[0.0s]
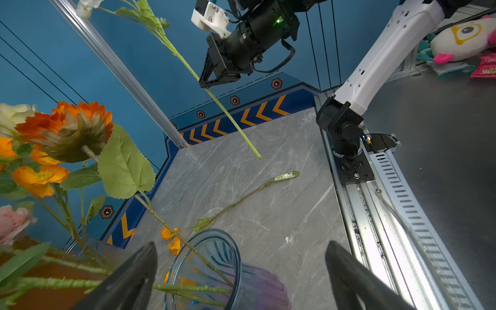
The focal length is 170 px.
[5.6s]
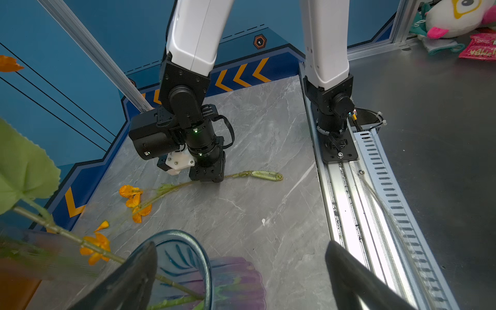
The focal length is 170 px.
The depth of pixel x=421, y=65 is 0.464 m.
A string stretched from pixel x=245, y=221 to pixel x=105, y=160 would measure 0.622 m.
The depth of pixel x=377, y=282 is 0.066 m.
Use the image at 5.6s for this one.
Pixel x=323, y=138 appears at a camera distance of 0.425 m.
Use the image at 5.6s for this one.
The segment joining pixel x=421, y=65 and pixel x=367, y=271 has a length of 0.639 m.
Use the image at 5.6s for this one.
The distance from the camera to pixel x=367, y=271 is 0.071 m.
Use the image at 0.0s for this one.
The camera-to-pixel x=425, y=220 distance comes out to 0.315 m.
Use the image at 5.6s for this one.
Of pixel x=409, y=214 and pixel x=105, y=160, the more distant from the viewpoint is pixel x=105, y=160.
